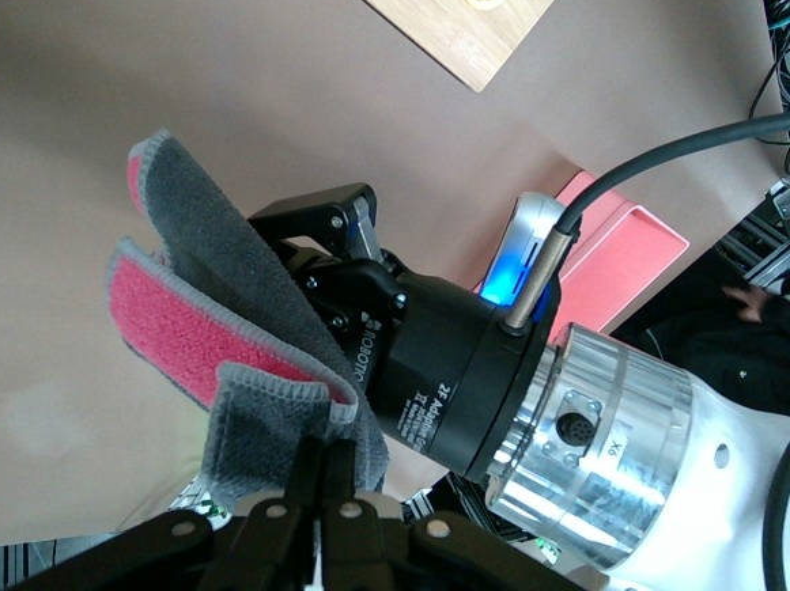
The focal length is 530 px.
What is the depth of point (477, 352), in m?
0.251
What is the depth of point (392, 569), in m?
0.102
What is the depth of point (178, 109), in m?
0.441
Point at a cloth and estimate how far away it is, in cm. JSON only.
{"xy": [208, 309], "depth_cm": 16.8}
